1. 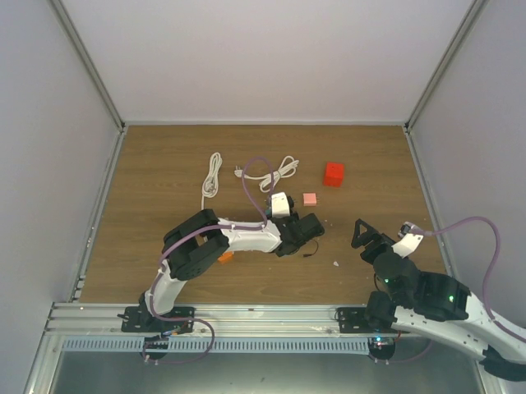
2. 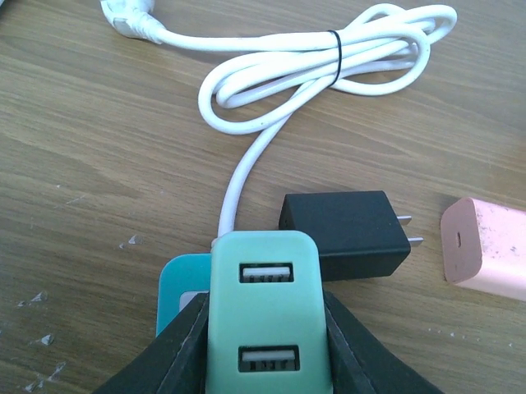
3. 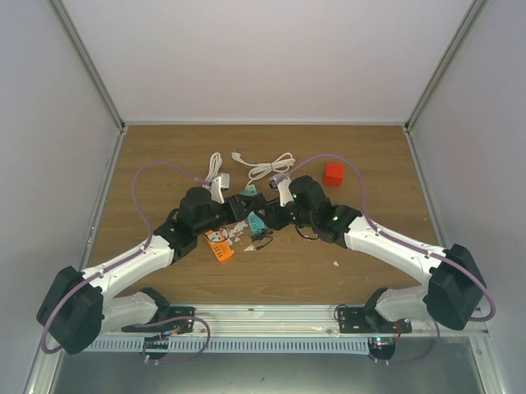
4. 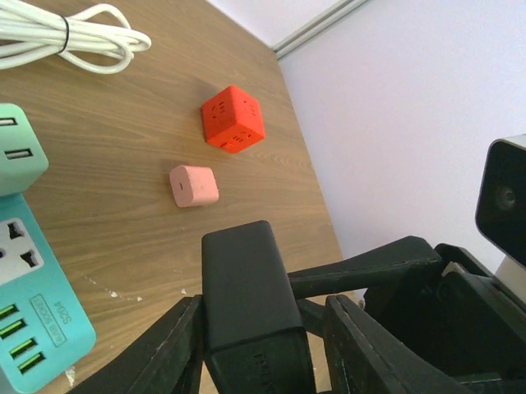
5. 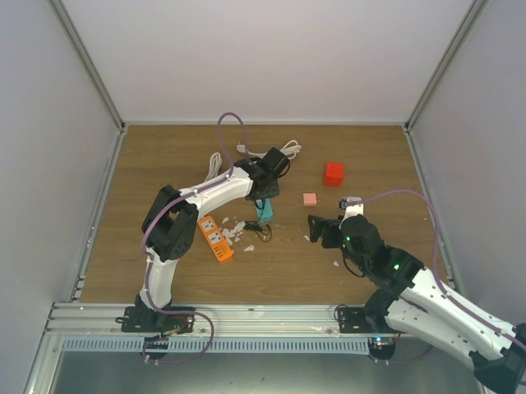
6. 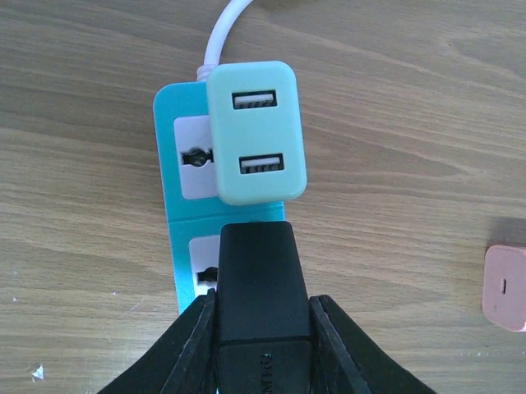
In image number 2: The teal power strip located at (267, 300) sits seven centimetres from the camera.
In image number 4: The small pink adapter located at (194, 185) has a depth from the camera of thirty-four centimetres.
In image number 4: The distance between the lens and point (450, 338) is fourteen centimetres.
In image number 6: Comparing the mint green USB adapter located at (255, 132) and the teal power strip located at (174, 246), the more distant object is the teal power strip.
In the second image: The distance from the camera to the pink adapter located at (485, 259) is fourteen centimetres.
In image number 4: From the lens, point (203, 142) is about forty-two centimetres away.
